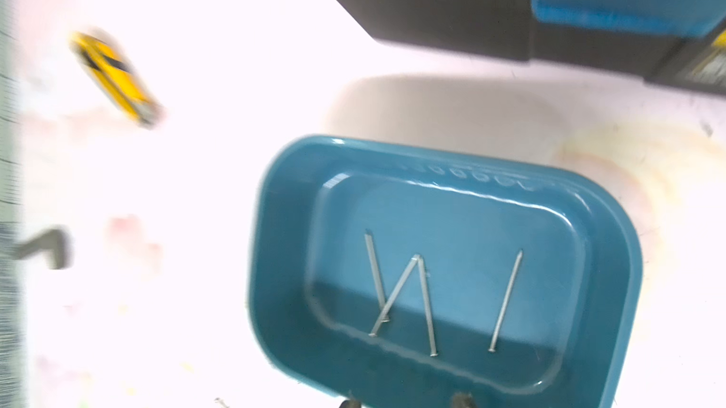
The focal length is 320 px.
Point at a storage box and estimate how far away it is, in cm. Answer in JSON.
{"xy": [611, 300], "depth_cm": 17.5}
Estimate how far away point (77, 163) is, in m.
0.42
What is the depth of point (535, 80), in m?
0.23
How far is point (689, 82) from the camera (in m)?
0.18
